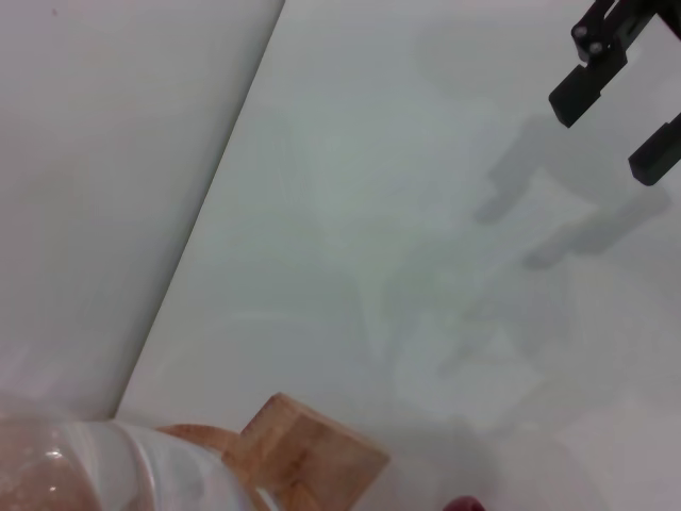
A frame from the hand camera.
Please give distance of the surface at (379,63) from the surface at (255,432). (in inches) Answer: About 11.1 inches.
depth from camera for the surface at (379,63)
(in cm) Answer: About 42.4 centimeters.
